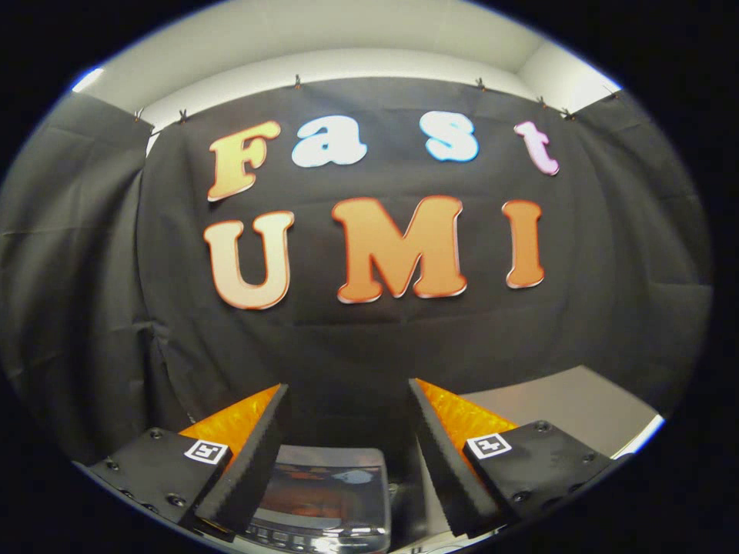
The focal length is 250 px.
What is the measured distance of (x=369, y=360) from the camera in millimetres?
715

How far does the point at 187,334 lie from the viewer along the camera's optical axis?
713 mm

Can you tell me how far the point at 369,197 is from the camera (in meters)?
0.687

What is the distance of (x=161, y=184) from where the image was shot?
26.98 inches

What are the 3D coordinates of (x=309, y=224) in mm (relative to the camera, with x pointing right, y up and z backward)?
(-174, 177, -694)

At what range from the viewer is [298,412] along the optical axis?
73.4 cm

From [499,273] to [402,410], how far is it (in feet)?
1.968

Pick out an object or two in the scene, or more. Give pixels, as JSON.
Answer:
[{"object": "washing machine", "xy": [326, 492]}, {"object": "pale tabletop", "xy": [572, 404]}, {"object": "black cloth wall", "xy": [78, 308]}]

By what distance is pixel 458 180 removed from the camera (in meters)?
0.681

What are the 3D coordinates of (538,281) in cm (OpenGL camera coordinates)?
(56.9, -1.3, -68.8)

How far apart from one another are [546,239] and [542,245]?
0.111 ft

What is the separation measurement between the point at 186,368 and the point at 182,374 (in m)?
0.035

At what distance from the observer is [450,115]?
26.63 inches

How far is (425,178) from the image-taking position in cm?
68.3

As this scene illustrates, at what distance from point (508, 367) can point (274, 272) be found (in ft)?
2.804
